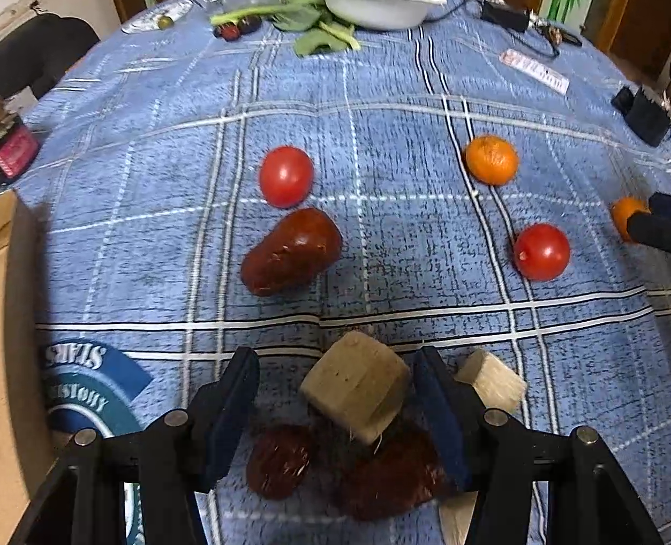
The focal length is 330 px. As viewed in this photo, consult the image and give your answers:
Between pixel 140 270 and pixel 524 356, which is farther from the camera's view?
pixel 140 270

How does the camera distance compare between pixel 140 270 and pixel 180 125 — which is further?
pixel 180 125

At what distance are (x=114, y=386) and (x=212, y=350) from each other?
0.185 feet

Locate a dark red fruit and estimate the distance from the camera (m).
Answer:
(289, 252), 0.133 m

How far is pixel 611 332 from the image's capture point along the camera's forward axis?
13.5cm

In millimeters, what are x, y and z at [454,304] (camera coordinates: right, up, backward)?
(55, -15, -145)

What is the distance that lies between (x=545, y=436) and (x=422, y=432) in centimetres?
5.1

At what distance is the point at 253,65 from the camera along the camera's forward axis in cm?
25.1

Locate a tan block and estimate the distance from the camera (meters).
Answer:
(357,385), 0.104 meters

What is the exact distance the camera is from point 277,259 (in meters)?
0.133

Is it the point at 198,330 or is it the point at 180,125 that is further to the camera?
the point at 180,125

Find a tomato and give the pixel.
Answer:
(286, 176)

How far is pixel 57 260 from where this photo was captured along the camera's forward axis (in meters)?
0.159

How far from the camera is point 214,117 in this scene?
0.209 meters

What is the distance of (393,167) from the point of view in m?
0.183

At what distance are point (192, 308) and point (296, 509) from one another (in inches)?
3.97

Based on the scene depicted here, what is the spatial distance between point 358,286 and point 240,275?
53 millimetres

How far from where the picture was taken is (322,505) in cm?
10.5

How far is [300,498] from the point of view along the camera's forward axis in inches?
4.18

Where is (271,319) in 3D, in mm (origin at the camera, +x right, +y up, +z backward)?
(-28, -21, -143)
